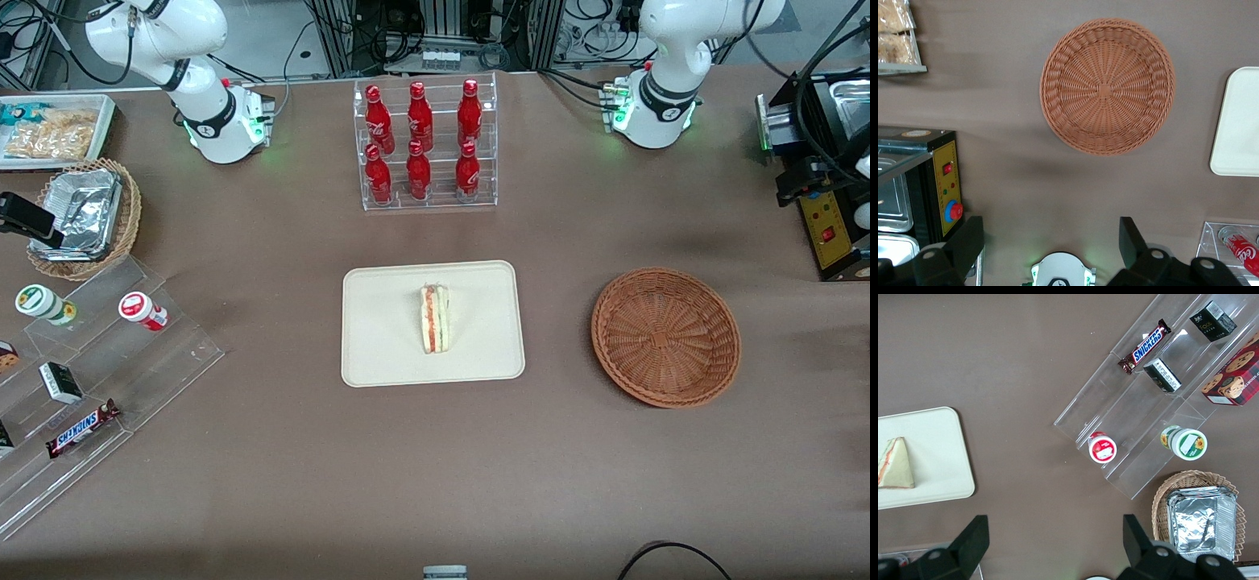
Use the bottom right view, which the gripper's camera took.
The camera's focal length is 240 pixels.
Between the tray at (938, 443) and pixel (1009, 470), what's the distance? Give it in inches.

~7.9 inches

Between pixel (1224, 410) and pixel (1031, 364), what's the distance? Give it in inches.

~19.7 inches

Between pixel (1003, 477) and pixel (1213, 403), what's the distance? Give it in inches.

~21.9 inches

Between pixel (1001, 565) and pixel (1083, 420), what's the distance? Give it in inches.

~19.4 inches

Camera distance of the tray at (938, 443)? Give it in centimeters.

~63.2 centimeters

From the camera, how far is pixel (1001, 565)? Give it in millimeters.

~702 millimeters

